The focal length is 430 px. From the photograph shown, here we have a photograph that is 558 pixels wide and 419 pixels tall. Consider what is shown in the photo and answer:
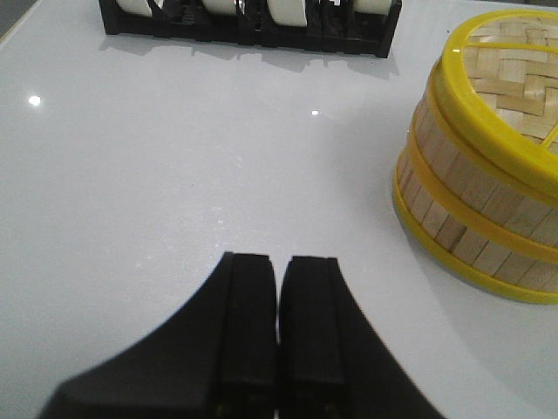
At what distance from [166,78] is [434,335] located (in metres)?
0.419

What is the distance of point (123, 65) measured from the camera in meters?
0.554

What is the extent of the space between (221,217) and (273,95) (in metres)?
0.207

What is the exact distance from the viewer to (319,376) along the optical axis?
74 mm

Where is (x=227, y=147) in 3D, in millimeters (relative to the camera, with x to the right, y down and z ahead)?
(-57, -46, 461)

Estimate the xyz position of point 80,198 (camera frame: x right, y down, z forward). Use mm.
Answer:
(-183, 8, 396)

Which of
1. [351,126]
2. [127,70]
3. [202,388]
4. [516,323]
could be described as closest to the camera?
[202,388]

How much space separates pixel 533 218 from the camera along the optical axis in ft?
0.973

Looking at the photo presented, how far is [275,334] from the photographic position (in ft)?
0.281

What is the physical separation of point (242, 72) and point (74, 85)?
0.205m

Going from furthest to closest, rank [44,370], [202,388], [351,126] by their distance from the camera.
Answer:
[351,126] > [44,370] > [202,388]

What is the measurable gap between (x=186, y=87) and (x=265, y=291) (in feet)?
1.548

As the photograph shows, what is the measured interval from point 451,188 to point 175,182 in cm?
25.1

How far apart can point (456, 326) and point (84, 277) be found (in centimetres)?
29.8

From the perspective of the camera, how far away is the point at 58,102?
0.491 metres

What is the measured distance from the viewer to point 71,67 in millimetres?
540

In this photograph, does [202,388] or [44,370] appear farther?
[44,370]

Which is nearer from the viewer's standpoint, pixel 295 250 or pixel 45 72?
pixel 295 250

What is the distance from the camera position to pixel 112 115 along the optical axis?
1.580 ft

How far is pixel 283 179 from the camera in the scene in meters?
0.437

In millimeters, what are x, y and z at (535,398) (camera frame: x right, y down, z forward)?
(184, 149, 308)

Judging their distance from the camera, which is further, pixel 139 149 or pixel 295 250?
pixel 139 149

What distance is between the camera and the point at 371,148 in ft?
1.582
